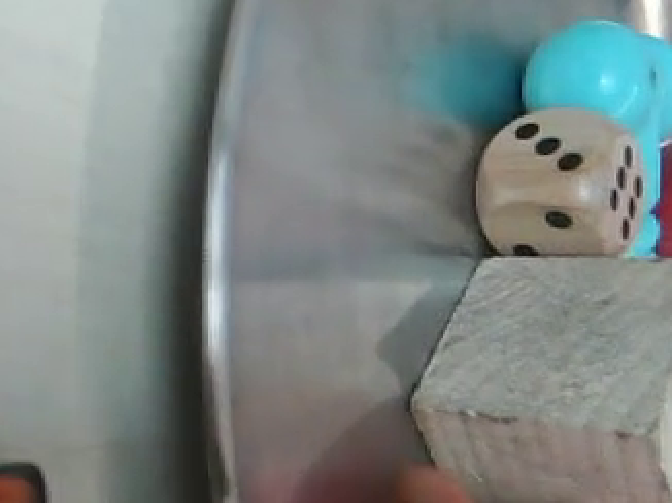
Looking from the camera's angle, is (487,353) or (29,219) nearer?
(29,219)

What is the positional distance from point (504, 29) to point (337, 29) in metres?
0.078

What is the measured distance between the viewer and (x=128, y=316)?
14.9cm

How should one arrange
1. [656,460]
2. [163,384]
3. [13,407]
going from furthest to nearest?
[656,460]
[163,384]
[13,407]

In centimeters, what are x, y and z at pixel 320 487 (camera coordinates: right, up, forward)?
(-0.3, -4.5, 19.2)

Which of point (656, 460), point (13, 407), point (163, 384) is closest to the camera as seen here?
point (13, 407)

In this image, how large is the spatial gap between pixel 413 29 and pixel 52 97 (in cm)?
10.7

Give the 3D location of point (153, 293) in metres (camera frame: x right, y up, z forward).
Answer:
(-0.028, -0.006, 0.154)

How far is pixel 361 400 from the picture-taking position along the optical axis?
0.674ft

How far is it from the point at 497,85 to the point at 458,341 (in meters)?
0.070

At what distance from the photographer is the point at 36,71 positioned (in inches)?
5.29

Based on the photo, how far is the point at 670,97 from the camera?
0.906 ft

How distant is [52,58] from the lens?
0.137 meters

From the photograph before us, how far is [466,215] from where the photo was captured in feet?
0.810

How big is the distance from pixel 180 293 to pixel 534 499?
3.96 inches

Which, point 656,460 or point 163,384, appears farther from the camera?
point 656,460

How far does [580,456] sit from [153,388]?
94 millimetres

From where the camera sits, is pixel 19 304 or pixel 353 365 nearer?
pixel 19 304

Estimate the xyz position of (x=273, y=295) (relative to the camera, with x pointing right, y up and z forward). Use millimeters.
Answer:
(-11, -8, 180)

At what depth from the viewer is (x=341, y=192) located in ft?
0.653

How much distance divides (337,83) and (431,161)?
1.62 inches

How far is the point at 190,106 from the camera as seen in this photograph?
162mm

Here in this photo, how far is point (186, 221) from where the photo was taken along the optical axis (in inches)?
6.31
